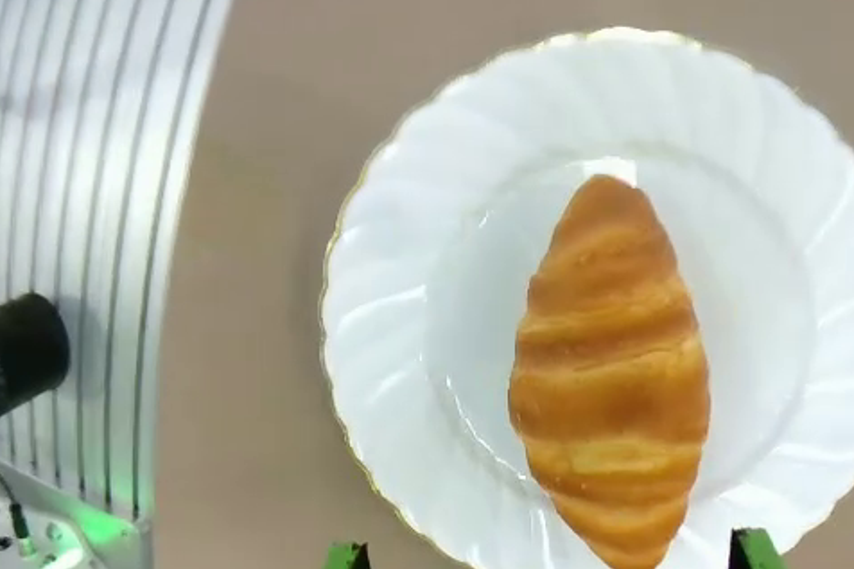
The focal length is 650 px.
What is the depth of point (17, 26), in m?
0.346
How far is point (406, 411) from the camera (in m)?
0.248
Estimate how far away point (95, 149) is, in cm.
37.8
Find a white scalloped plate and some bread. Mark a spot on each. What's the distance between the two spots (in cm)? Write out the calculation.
White scalloped plate: pixel (772, 212), depth: about 21.6 cm
Bread: pixel (609, 397), depth: about 19.8 cm
Difference in the image plane: about 9.1 cm
Depth difference = 21.6 - 19.8 = 1.8 cm
Distance = sqrt(difference in the image plane^2 + depth difference^2) = sqrt(9.1^2 + 1.8^2) = 9.3 cm
